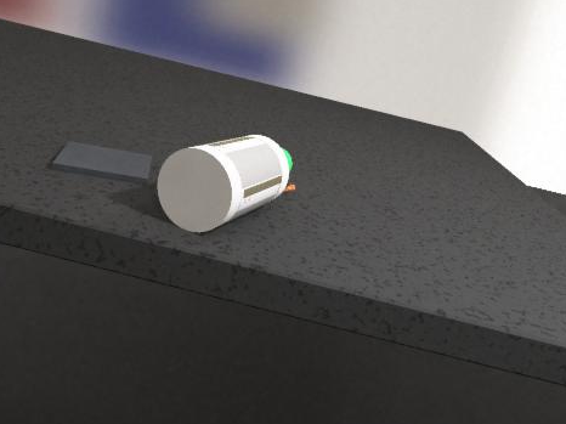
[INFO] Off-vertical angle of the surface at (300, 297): 0 degrees
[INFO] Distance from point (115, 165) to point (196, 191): 0.132 meters
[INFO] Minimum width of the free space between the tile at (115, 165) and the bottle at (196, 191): 0.049 meters
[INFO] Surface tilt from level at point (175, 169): 90 degrees
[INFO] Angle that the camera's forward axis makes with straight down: 72 degrees
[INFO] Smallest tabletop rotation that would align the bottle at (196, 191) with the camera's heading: 19 degrees
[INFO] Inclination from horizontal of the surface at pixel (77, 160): 1 degree
